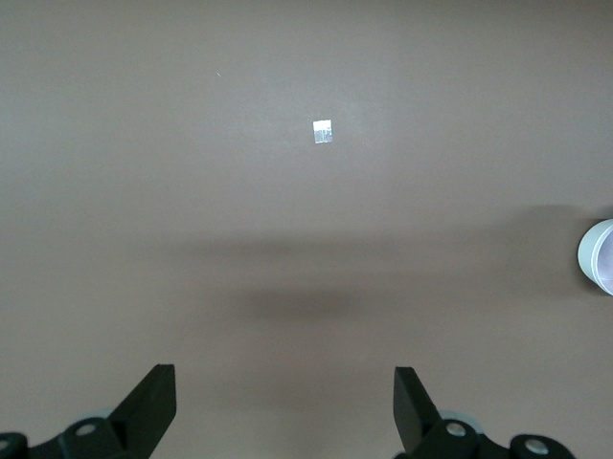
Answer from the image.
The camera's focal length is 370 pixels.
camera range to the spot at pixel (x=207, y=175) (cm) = 52.8
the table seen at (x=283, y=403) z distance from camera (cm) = 59.9
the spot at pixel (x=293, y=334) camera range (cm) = 57.6
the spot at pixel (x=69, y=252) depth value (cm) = 55.0
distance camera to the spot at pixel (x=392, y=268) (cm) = 55.6
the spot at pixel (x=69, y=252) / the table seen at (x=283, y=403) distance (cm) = 40.4
